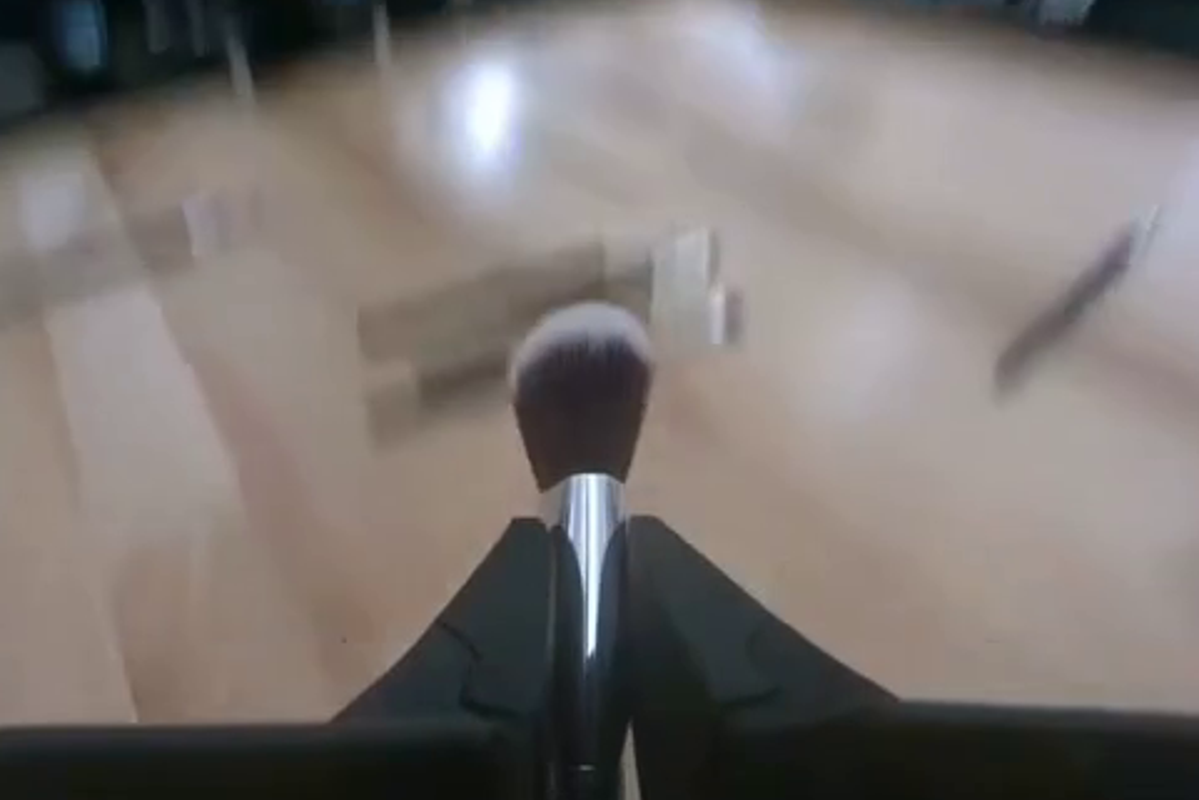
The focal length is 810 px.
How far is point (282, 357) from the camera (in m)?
0.32
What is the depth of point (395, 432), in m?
0.28
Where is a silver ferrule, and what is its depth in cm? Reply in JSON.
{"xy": [587, 514], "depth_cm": 9.6}
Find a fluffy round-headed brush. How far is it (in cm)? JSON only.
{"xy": [582, 365], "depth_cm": 10.3}
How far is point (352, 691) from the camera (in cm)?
20.1
